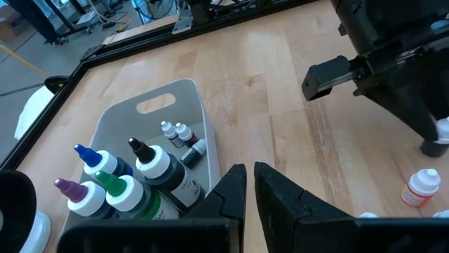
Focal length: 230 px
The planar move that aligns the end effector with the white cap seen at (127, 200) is 92 millimetres left and 63 millimetres down.
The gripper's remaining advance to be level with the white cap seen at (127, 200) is 58 millimetres.
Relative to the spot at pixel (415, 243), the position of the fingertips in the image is higher.
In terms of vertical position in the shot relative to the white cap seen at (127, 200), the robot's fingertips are further up.
